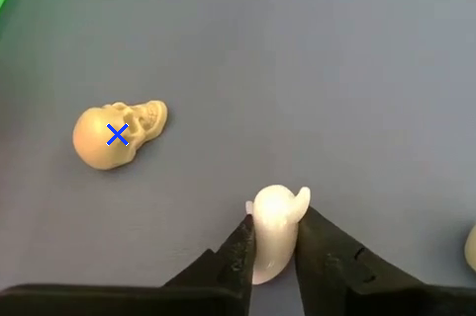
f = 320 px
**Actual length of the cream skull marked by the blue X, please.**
0.032 m

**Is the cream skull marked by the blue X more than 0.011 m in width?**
yes

